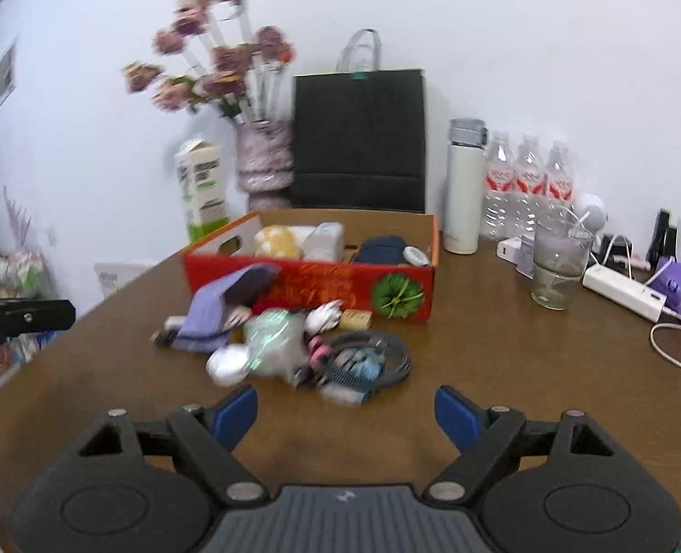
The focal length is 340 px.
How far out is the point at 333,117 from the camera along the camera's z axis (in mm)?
591

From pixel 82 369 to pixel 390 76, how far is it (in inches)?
25.23

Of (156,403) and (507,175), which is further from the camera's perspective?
(507,175)

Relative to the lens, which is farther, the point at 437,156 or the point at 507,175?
the point at 437,156

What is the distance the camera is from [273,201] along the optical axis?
2.297 ft

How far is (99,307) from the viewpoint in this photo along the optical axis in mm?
462

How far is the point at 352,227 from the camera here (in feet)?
1.937

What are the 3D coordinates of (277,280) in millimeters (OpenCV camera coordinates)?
(-74, 5, 403)

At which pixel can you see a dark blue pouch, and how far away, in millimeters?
(383, 250), 496 millimeters

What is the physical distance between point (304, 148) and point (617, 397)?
0.630 metres

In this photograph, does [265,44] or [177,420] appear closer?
[177,420]

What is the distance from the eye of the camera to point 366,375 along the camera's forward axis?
28.6cm

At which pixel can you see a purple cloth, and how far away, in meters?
[212, 313], 0.331 meters

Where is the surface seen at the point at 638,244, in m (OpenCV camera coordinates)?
(0.677, -0.095, 0.566)

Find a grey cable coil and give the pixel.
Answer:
(392, 354)

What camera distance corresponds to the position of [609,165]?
1.748 feet

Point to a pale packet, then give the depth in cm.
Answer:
(325, 241), 47.9 cm

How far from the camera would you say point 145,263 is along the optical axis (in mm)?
1051

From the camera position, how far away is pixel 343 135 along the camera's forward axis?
0.597 meters

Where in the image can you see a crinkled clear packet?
(276,341)

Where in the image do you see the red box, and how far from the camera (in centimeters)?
(309,280), 39.1 centimeters

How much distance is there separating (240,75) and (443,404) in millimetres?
612

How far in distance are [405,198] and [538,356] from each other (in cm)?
37.7
